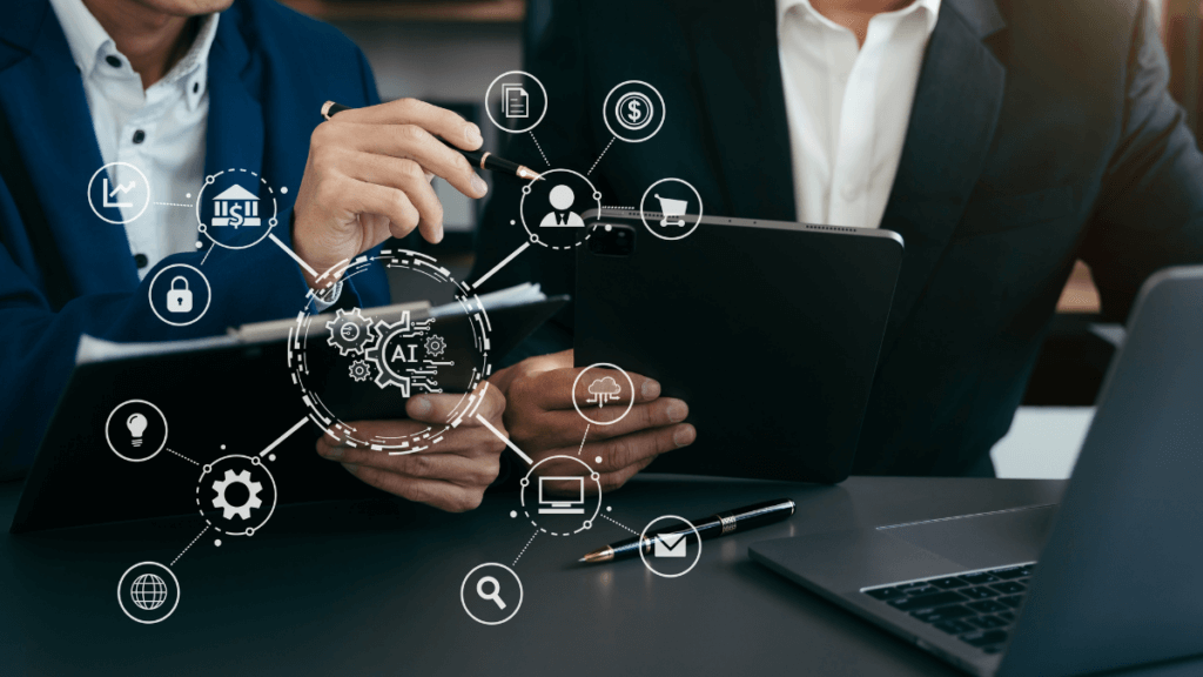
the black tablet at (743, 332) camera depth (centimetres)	60.5
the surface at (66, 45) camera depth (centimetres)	73.2
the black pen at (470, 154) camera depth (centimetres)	61.6
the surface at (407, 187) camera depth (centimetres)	59.1
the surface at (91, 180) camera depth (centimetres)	72.6
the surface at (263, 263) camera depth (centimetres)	61.5
